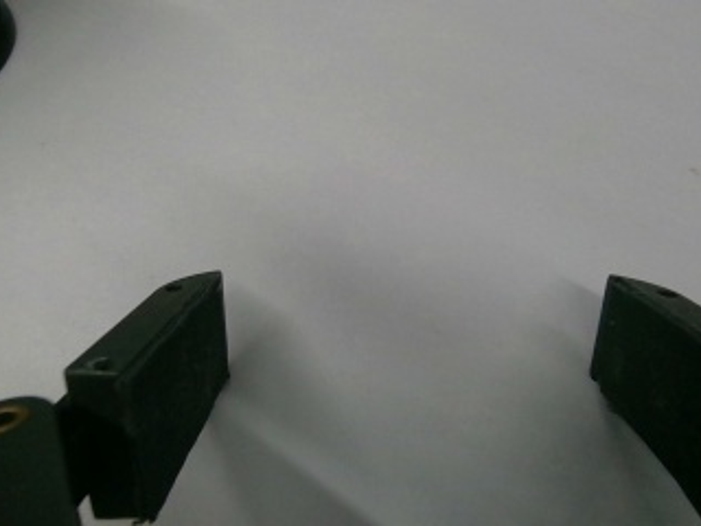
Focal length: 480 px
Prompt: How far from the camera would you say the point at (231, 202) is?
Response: Close to 124 mm.

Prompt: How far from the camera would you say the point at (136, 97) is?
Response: Close to 144 mm.

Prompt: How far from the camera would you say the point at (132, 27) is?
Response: Close to 161 mm.

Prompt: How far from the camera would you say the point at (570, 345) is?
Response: Close to 102 mm.

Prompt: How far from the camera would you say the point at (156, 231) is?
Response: Close to 121 mm.

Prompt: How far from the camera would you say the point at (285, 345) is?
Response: Close to 105 mm.

